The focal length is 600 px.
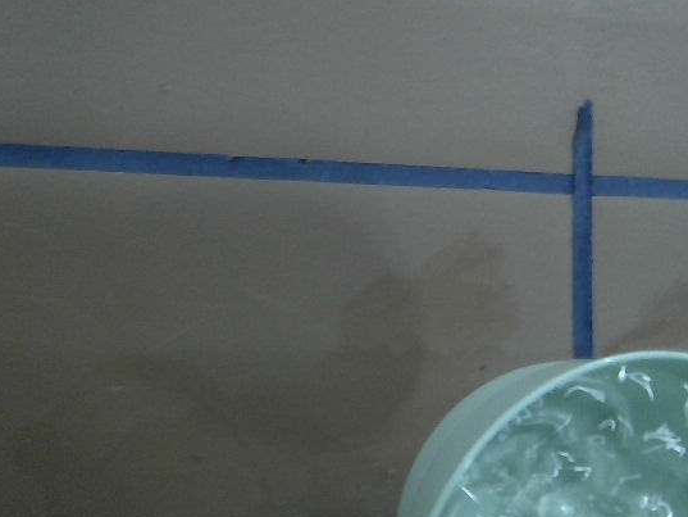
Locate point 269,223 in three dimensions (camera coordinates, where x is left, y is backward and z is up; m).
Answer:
(0.033, -0.268, 0.015)

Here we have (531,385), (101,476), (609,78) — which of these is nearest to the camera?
(531,385)

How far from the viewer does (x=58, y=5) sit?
26.0 cm

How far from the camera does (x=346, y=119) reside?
274 millimetres

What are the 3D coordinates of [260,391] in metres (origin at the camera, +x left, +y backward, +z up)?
(0.037, -0.265, -0.059)

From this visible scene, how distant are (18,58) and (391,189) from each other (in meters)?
0.170

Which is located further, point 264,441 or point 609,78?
point 609,78

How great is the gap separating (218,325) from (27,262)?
0.274 feet

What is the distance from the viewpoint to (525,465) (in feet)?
0.613

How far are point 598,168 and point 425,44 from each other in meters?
0.104

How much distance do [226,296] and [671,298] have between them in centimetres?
21.7

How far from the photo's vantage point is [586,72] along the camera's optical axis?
29.0cm

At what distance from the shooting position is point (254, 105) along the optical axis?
269 mm

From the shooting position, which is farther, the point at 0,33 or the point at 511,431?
the point at 0,33

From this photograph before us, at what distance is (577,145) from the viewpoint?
0.288m

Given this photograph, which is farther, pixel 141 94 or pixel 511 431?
pixel 141 94

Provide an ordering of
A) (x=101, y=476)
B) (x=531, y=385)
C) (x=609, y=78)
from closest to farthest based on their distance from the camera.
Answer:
(x=531, y=385)
(x=101, y=476)
(x=609, y=78)

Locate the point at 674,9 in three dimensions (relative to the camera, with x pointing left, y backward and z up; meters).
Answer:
(-0.168, -0.297, 0.126)

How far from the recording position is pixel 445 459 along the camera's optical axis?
16.9cm

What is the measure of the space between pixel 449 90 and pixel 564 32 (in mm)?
67

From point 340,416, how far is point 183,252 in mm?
101

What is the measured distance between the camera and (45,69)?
25.9cm

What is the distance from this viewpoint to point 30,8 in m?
0.258
